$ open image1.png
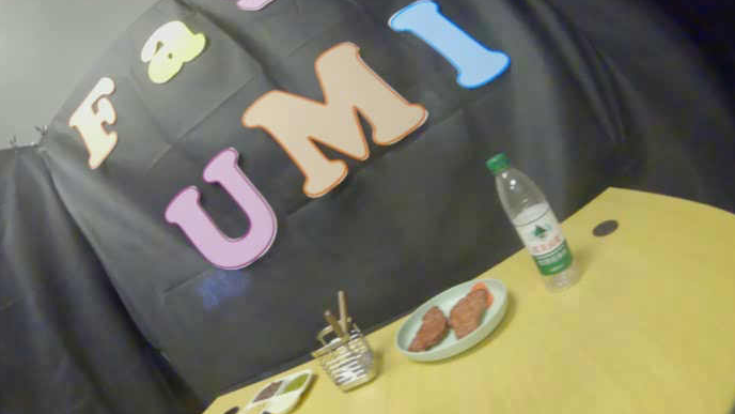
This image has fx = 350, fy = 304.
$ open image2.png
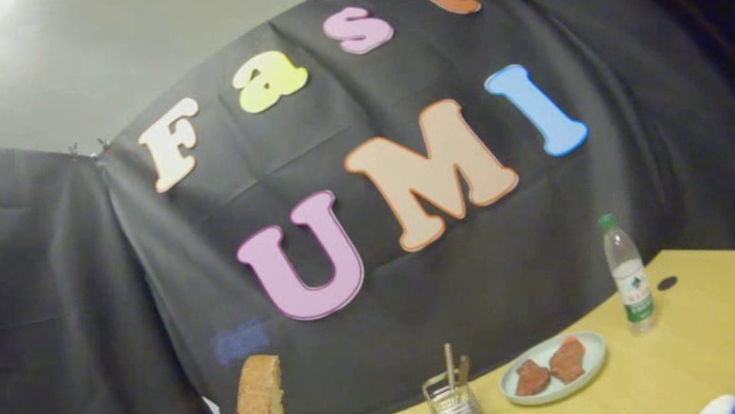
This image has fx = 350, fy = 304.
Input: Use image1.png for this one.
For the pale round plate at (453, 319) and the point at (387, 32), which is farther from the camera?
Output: The point at (387, 32)
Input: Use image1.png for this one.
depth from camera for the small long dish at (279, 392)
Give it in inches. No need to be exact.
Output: ~24 inches
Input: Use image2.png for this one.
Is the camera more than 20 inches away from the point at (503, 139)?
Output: Yes
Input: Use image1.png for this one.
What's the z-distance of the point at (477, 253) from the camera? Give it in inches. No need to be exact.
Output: ~32 inches
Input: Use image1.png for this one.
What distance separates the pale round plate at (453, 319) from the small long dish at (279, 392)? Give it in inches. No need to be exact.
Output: ~16 inches
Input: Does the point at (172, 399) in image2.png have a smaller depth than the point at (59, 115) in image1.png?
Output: Yes
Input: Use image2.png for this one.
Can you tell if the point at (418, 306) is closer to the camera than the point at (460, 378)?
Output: No
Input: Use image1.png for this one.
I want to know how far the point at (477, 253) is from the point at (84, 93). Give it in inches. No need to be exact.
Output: ~58 inches
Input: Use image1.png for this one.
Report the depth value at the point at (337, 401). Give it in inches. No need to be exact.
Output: ~20 inches
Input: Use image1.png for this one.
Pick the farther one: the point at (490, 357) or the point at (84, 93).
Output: The point at (84, 93)
